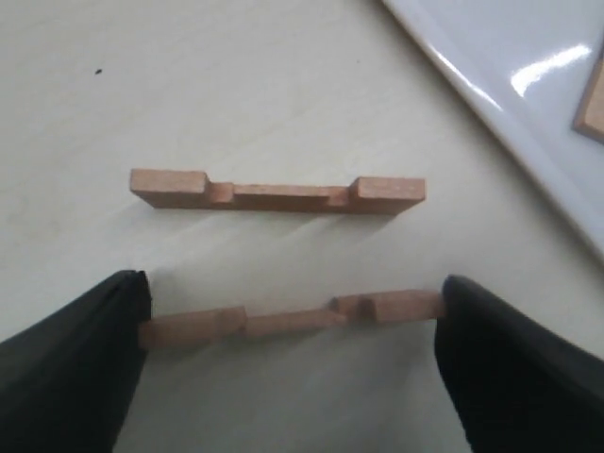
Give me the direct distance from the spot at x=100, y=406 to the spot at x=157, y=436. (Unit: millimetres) about 40 millimetres
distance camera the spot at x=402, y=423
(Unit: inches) about 5.1 inches
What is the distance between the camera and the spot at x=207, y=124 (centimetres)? about 14.3 centimetres
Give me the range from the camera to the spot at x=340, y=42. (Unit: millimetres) about 150 millimetres
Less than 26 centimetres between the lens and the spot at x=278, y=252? yes
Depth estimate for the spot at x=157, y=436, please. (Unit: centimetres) about 12.7 centimetres
